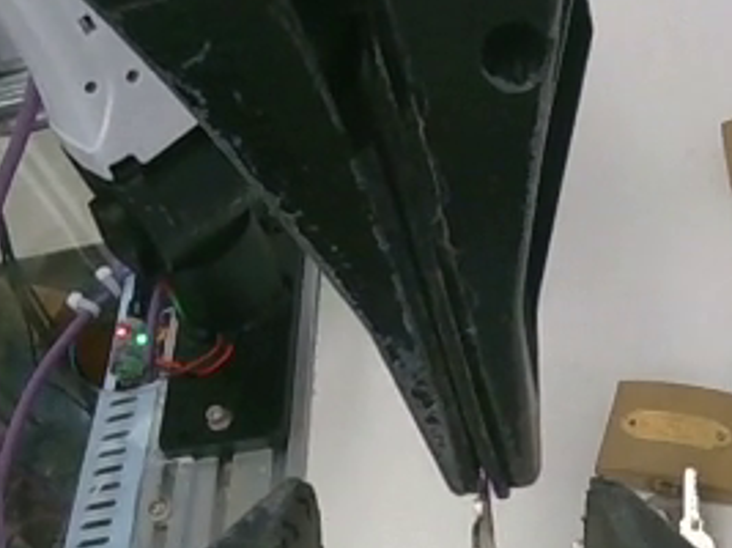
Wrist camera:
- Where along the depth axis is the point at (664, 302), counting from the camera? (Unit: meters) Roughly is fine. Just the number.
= 0.53
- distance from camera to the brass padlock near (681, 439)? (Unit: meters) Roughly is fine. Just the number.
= 0.45
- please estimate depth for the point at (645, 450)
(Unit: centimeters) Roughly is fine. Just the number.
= 46
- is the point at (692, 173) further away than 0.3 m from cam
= Yes
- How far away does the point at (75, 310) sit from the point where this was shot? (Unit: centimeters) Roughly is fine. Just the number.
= 65
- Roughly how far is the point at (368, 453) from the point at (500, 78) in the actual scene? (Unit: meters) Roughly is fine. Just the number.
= 0.42
